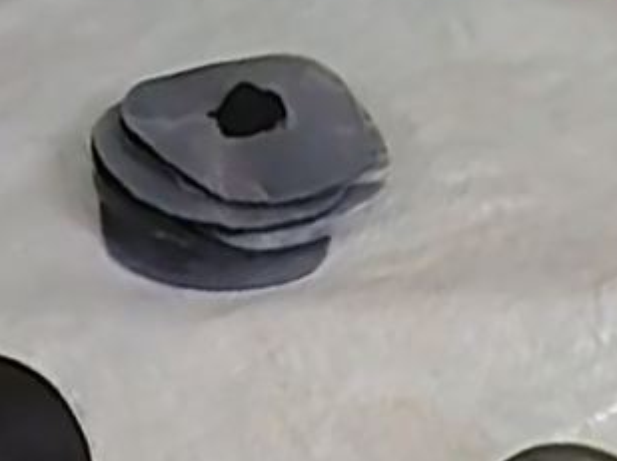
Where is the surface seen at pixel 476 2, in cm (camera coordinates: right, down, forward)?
(6.9, -9.4, 54.5)

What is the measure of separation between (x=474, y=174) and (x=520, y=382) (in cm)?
9.9

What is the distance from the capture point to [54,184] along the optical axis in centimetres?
44.6

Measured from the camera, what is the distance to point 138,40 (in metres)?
0.51

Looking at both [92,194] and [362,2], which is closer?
[92,194]

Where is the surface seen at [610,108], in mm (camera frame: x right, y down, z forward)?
(114, -47, 509)

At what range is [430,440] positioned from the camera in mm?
385

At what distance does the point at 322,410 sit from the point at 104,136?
0.12 meters

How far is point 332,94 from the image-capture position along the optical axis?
0.47m

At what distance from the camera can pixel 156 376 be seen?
0.39 meters

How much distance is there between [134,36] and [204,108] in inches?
3.00

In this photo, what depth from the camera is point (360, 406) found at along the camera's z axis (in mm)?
394

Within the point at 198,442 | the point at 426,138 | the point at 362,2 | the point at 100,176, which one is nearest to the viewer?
the point at 198,442

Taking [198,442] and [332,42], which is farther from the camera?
[332,42]

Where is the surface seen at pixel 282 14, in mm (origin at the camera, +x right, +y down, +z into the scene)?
(-11, -88, 536)

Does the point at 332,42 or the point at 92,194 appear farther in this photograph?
the point at 332,42

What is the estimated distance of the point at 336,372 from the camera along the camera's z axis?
40.0 centimetres

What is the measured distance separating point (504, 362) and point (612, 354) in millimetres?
33

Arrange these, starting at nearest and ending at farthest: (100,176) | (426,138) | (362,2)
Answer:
(100,176) → (426,138) → (362,2)

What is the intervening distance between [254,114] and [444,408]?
125 millimetres

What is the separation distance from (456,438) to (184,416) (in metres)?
0.08

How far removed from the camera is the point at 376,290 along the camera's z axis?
1.387 feet

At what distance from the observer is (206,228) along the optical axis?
41.7cm
